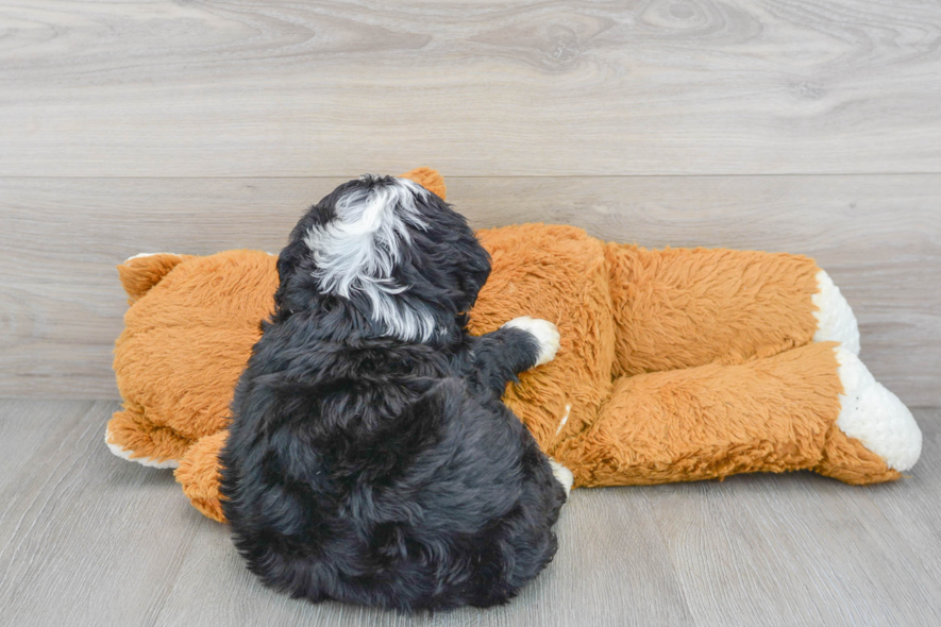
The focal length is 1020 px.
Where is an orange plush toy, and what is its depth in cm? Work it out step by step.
Position in the image: (609, 367)
Edge pixels: (118, 341), (903, 405)
Apparent size = √((903 − 118)² + (405 − 341)²) = 788 px
Actual size ≈ 56.0 cm
Distance = focal length × actual size ÷ apparent size = 1020 × 56.0 ÷ 788 = 72.5 cm
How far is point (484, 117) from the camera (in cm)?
75.9
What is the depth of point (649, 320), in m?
0.739
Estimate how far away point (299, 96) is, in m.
0.761
